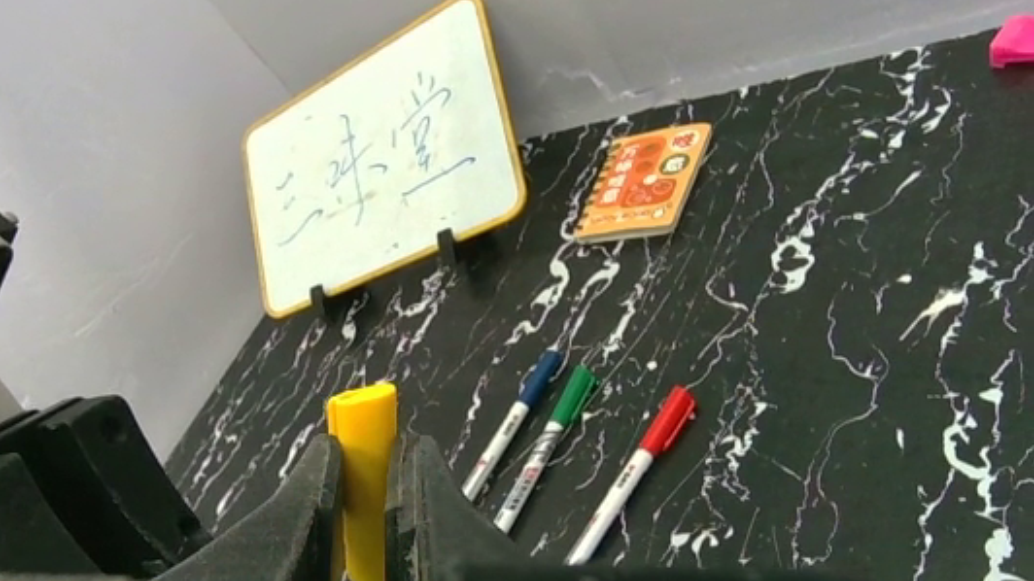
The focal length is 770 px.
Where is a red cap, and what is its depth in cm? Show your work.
Pixel: (675, 414)
Opposite edges: (650, 453), (689, 391)
Size in pixels = √((689 − 650)² + (453 − 391)²) = 73 px
True size ≈ 4.1 cm
Distance = focal length × true size ÷ size in pixels = 770 × 4.1 ÷ 73 = 43.2 cm
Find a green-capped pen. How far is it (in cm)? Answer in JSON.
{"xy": [580, 385], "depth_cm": 46.7}
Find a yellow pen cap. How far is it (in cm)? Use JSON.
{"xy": [360, 414], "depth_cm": 14.1}
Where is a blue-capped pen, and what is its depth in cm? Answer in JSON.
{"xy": [537, 381], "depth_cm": 49.3}
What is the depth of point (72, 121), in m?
0.74
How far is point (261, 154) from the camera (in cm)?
78.3
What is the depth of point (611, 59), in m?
0.63
